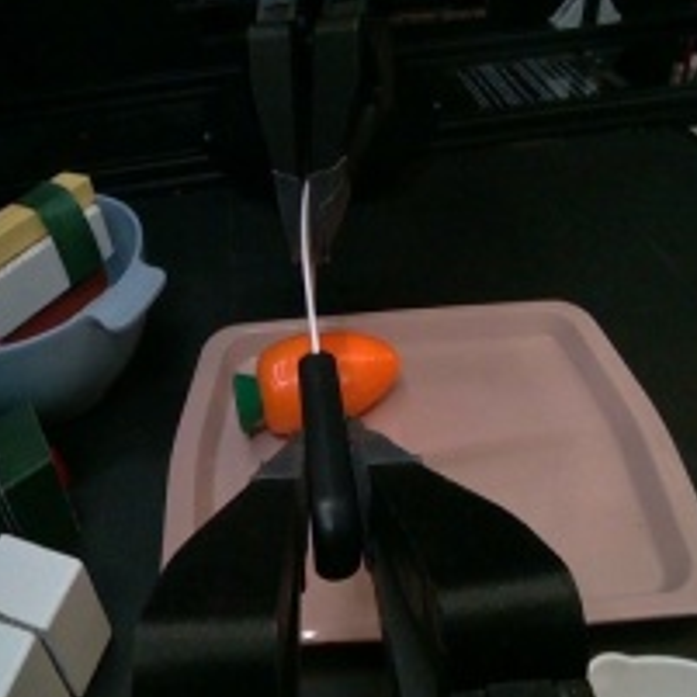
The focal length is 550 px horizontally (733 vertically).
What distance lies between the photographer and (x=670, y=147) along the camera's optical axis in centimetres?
52.0

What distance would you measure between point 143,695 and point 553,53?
2.538 ft

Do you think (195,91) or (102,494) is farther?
(195,91)

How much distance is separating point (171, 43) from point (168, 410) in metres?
0.507

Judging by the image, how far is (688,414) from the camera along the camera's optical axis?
0.987ft

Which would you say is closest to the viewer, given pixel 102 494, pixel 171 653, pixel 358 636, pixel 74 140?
pixel 171 653

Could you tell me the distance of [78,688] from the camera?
0.657 feet

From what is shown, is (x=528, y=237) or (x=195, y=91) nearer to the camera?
(x=528, y=237)

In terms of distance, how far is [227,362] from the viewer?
12.96 inches

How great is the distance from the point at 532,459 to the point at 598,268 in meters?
0.168

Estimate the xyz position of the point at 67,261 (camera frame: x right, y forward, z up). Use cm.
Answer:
(-16.4, 30.8, 3.8)

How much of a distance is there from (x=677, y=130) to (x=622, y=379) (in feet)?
1.170

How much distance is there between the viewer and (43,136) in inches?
25.06

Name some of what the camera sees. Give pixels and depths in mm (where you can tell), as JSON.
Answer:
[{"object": "carrot", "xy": [369, 369]}, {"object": "pale pink board", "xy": [566, 476], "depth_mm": 270}]

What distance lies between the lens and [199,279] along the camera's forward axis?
417 millimetres

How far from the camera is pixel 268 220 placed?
0.475 metres

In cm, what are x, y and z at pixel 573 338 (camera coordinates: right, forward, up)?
(13.1, 32.4, 0.4)

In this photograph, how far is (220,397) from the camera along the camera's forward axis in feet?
1.014
